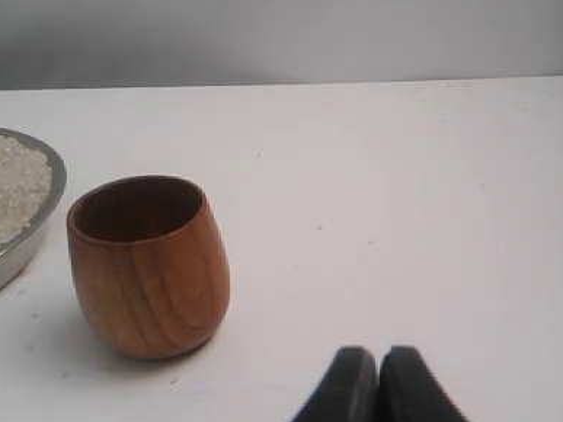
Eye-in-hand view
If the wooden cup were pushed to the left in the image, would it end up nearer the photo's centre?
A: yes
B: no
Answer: B
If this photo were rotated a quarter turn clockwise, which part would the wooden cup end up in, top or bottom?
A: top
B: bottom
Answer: A
